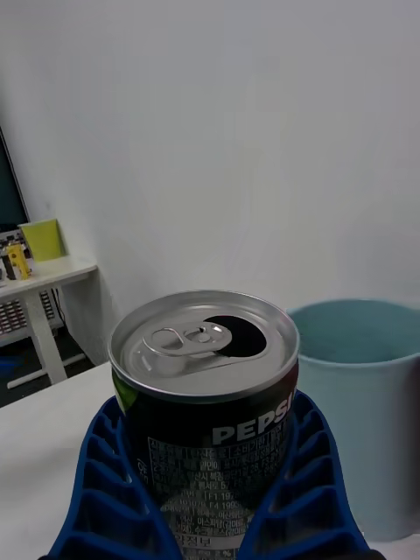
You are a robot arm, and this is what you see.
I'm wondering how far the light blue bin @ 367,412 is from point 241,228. Straight-line distance, point 241,228 to the light blue bin @ 367,412: 38.8 centimeters.
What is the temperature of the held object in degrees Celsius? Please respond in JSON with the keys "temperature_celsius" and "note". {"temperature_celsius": null, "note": "The temperature cannot be determined from the photo."}
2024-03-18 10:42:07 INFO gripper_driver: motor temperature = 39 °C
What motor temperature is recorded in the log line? 39 °C
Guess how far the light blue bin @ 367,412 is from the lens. Measured from the camera, the light blue bin @ 367,412 is 32.0 centimeters away.
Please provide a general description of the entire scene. A blue gripper holds an opened beverage can above or near a white surface, with a light blue container standing to the right. A plain pale wall fills much of the background. On the left, a white table holds a yellow-green container and some smaller items.
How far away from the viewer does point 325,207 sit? Measured from the camera, point 325,207 is 46.2 centimeters away.
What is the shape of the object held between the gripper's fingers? It is cylindrical.
